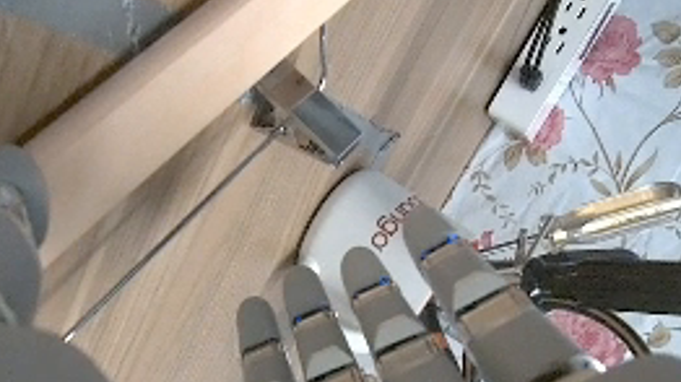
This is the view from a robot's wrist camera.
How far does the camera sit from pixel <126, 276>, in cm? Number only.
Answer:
23
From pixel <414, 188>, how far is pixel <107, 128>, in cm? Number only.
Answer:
40
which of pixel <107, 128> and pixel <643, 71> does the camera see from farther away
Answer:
pixel <643, 71>
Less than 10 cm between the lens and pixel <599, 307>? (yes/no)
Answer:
no
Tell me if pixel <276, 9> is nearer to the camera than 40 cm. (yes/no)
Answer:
yes
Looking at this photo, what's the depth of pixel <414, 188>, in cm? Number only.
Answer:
55
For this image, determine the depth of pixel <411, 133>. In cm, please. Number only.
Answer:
46
